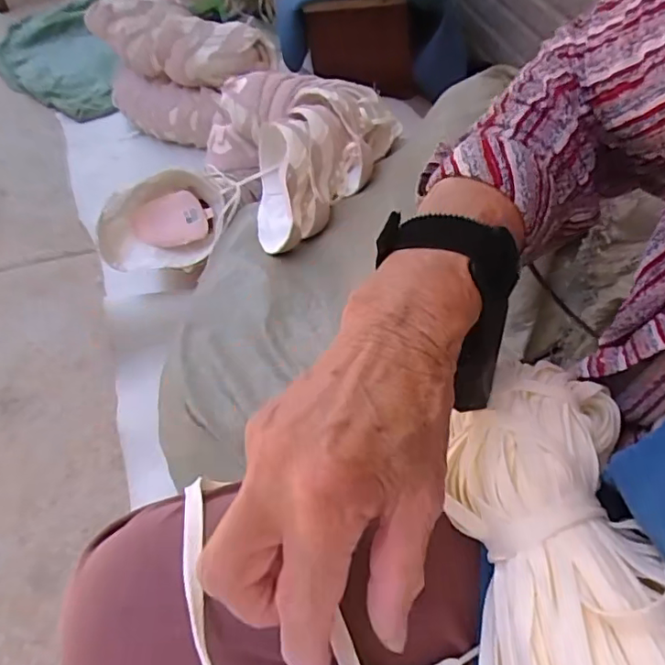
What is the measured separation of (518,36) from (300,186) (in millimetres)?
944

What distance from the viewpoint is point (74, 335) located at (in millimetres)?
981

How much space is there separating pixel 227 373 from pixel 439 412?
0.466 m

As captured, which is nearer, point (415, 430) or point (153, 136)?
point (415, 430)

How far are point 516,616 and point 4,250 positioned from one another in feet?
4.230

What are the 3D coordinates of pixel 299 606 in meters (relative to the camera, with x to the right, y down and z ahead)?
(-0.011, 0.090, 0.188)

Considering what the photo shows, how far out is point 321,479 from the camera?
0.184m

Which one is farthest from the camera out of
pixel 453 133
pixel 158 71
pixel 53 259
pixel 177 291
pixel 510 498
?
pixel 158 71

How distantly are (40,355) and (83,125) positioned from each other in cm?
82.8

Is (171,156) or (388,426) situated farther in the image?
(171,156)

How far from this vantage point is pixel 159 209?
2.951ft

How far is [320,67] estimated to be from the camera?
5.099ft

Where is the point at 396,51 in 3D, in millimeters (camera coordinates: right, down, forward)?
(175, -772, 1509)

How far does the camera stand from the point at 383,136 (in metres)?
0.947

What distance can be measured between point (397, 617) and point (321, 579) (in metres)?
0.044

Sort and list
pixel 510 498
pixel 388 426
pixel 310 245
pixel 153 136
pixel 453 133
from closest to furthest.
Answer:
pixel 388 426
pixel 510 498
pixel 453 133
pixel 310 245
pixel 153 136

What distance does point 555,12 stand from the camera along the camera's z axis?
112.6cm

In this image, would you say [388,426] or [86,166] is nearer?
[388,426]

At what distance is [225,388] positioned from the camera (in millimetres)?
641

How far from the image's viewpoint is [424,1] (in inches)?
51.05

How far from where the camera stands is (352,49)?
1.488 metres

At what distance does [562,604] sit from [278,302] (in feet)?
1.751

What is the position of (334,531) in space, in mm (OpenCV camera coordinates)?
(1, 66, 187)
